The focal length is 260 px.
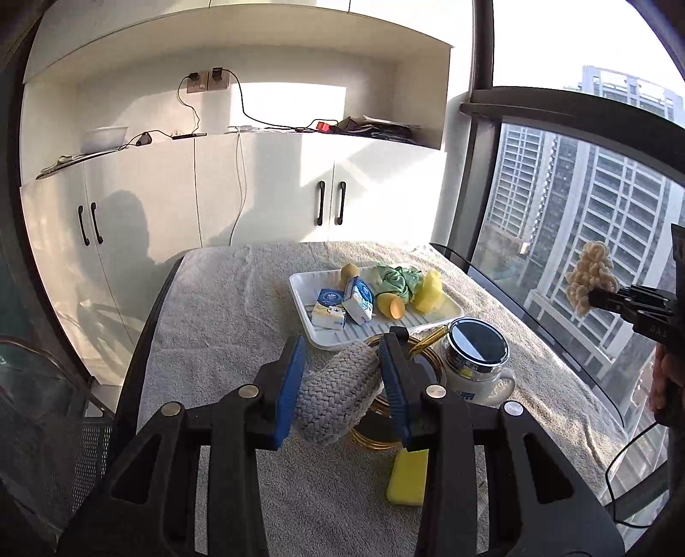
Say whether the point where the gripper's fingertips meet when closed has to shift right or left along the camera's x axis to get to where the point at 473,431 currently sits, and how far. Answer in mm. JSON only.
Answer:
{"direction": "right", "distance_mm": 40}

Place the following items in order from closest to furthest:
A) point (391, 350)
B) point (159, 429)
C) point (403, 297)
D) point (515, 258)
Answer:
point (159, 429)
point (391, 350)
point (403, 297)
point (515, 258)

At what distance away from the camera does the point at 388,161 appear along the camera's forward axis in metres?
0.732

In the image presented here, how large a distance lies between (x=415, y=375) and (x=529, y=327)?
529 mm

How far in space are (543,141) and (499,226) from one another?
14.76 inches

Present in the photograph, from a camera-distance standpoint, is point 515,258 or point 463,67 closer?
point 463,67

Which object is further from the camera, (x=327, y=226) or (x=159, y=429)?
(x=327, y=226)

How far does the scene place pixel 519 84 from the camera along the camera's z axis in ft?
1.795

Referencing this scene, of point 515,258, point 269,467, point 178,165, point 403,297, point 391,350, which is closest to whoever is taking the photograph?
point 391,350

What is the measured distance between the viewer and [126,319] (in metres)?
0.707

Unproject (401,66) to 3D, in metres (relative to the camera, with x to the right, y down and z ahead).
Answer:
(0.270, -0.909, 0.872)

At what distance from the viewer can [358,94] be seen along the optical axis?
0.956m

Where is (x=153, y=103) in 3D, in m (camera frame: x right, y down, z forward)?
(-0.755, -0.687, 0.700)

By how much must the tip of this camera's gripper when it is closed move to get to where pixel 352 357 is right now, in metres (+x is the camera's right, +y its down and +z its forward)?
(0.006, 0.004, -0.013)

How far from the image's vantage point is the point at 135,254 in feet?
2.049

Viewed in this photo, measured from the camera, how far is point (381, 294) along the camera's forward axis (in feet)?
1.505

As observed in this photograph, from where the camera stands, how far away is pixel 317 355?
360 millimetres

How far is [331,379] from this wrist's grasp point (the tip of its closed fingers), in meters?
0.026

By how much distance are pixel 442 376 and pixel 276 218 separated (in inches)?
24.73

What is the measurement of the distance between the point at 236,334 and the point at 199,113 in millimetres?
935

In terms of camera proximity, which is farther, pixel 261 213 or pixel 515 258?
pixel 515 258

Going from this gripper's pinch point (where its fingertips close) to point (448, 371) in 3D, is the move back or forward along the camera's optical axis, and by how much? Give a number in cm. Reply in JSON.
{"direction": "forward", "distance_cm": 9.8}

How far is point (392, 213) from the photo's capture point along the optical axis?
82.2cm

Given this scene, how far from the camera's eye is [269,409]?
0.070 meters

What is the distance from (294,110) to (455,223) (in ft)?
2.534

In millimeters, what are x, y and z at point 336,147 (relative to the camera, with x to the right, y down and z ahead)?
(-9, -348, 670)

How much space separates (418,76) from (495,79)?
30.7 cm
